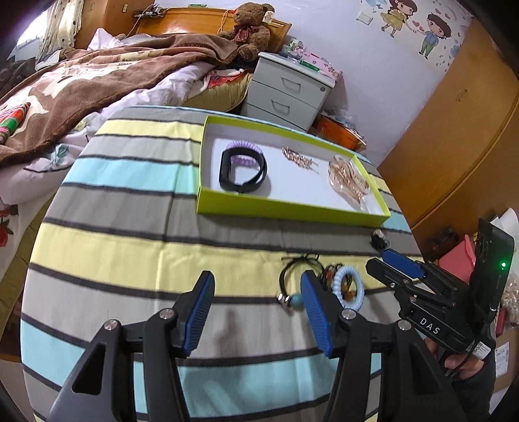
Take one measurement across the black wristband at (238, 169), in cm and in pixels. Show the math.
Physical size ≈ 5.3 cm
Endpoints: (220, 167), (266, 173)
Size in the image = √((266 - 220)² + (173 - 167)²) = 46 px
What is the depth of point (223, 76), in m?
0.757
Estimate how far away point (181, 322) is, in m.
0.072
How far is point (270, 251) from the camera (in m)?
0.193
